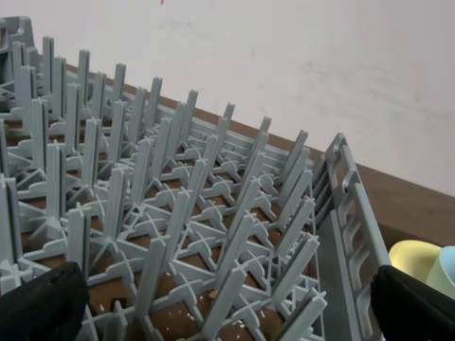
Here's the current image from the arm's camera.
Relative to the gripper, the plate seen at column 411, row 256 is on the right.
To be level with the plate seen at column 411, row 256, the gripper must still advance 23.0 centimetres.
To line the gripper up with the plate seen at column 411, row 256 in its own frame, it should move 23.2 centimetres to the right and 19.5 centimetres down.
